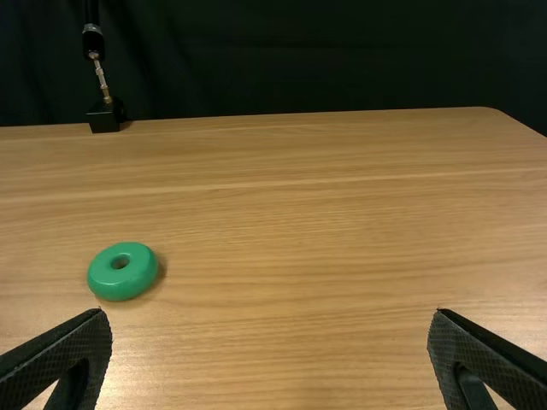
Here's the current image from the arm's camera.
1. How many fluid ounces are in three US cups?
24 fluid ounces
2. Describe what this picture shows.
A green ring lies on a wooden table in front of a dark backdrop, with two black gripper fingers at the bottom corners and a black device at the table's far edge.
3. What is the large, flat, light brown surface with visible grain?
A wooden tabletop
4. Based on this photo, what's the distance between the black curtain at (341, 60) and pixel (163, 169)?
41.6 cm.
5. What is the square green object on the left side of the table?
It's not square; it's a round ring.
